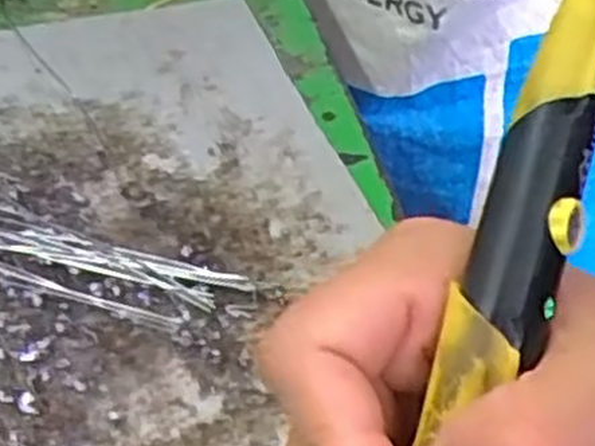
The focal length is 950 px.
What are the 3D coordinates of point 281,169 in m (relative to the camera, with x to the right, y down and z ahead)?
(-0.005, -0.018, 0.324)

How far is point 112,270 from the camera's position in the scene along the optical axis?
0.281 meters

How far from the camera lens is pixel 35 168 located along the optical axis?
1.077 ft

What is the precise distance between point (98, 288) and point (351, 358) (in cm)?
12.2

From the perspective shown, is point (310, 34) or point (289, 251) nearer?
point (289, 251)

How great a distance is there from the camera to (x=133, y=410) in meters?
0.246

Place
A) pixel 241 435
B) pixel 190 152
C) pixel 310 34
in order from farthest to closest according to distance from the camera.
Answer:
pixel 310 34 → pixel 190 152 → pixel 241 435

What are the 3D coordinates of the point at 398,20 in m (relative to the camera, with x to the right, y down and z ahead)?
(0.064, -0.130, 0.603)

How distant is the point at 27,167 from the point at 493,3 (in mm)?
363

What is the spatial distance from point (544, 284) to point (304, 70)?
0.769 ft

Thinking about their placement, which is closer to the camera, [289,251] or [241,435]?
[241,435]

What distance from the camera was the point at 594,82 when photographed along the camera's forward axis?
0.185 metres

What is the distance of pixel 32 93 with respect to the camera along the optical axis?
0.368 meters

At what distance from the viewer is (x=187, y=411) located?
244 mm

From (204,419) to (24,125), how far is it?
0.515 feet

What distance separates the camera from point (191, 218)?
0.305 meters

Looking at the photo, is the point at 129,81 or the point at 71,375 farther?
the point at 129,81

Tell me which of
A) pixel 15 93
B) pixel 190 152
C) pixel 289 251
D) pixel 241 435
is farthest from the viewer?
pixel 15 93

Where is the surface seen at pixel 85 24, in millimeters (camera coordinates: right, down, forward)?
(-93, -87, 420)

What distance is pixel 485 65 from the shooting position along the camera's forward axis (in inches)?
25.41

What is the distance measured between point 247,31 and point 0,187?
136 millimetres

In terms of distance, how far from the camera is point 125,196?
316mm

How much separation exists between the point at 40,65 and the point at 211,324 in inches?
6.60
